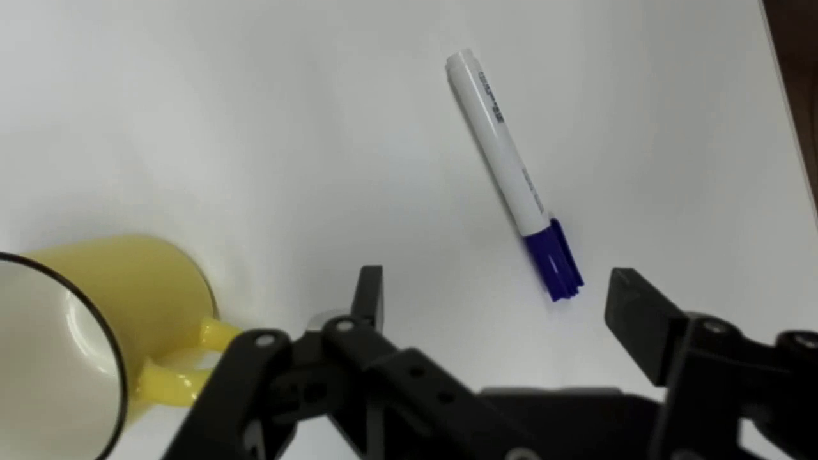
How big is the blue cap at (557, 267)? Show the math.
True size ≈ 3.7 cm
Edges: (541, 231), (570, 297)
Size in pixels = √((570 - 541)² + (297 - 231)²) = 72 px
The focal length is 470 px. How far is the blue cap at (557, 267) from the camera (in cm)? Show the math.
Depth = focal length × true size / size in pixels = 470 × 3.7 / 72 = 24.2 cm
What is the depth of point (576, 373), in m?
0.255
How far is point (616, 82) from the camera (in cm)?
23.1
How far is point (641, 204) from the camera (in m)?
0.239
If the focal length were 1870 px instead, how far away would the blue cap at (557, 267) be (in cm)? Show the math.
Depth = focal length × true size / size in pixels = 1870 × 3.7 / 72 = 96.1 cm
